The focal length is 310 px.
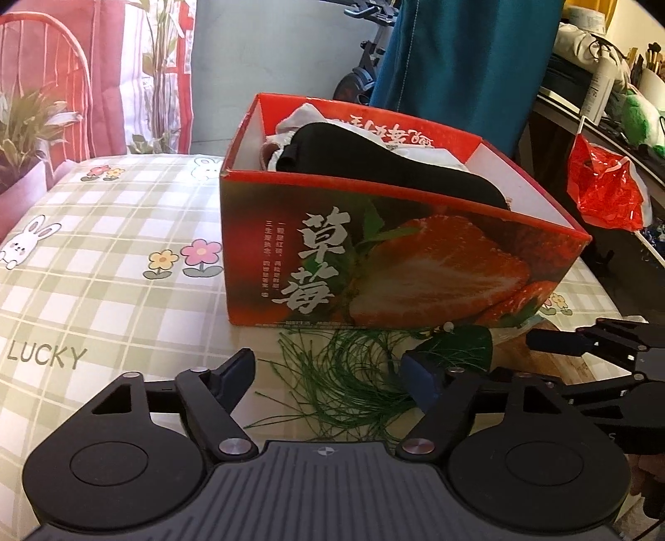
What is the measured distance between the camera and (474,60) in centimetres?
36.8

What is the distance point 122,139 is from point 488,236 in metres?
0.715

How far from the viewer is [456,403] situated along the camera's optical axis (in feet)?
0.246

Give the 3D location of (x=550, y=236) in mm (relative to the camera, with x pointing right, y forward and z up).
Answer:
(175, 196, 35)

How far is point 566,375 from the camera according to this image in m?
0.204

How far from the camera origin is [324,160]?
207 mm

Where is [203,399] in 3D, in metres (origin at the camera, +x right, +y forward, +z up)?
(-0.035, 0.078, -0.033)

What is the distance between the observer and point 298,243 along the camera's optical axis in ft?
0.595

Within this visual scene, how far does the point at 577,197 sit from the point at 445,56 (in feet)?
1.003

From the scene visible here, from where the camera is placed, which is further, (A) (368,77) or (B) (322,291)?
(A) (368,77)

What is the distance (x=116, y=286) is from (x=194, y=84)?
72.00 inches

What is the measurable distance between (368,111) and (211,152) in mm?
1629

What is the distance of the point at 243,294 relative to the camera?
20.8 cm

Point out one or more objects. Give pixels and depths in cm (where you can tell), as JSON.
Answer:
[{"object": "red plastic bag", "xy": [603, 192]}, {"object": "teal curtain", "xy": [466, 58], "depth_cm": 37.1}, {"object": "red strawberry-print box", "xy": [399, 258], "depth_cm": 19.7}, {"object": "table", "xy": [103, 258], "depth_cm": 25.3}]

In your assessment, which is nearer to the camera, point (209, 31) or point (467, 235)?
point (467, 235)

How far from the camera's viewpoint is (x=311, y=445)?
0.060m

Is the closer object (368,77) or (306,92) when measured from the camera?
(368,77)

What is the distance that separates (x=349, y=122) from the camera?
0.336m
